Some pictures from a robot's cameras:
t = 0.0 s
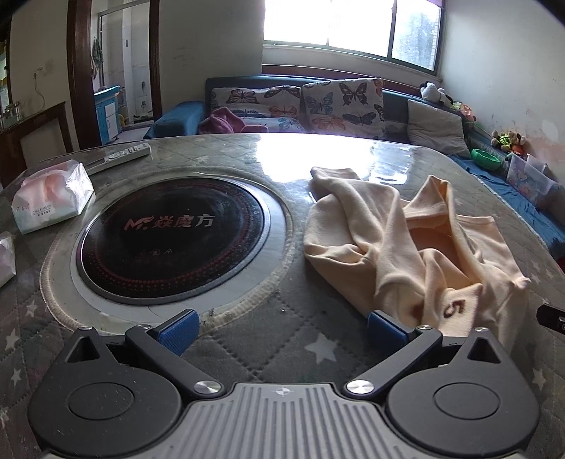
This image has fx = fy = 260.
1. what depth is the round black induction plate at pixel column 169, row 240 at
26.1 centimetres.
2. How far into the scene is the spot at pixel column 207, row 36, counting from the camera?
133.3 centimetres.
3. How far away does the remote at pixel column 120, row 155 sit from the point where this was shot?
40.7 centimetres.
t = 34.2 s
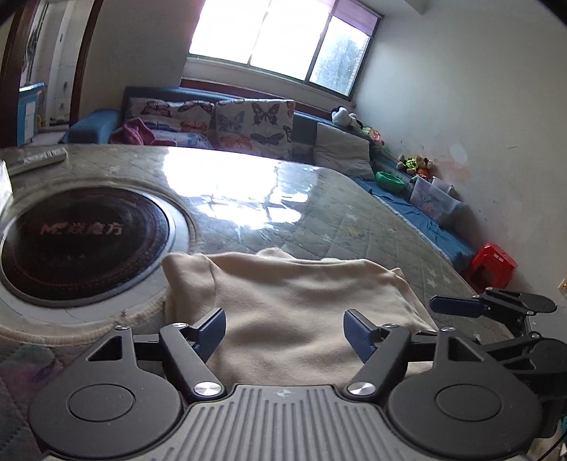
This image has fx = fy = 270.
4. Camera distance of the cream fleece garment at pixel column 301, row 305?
22.5 centimetres.
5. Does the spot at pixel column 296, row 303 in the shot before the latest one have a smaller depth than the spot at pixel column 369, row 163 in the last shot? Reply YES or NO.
YES.
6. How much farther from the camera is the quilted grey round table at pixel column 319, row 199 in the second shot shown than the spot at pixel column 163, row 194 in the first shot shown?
18.1 centimetres.
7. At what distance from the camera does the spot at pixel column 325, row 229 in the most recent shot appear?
40.7 centimetres.
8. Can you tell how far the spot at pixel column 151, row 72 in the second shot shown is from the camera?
135.9 centimetres.
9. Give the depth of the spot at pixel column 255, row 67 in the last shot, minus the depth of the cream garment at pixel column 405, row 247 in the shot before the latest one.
199.2 centimetres.
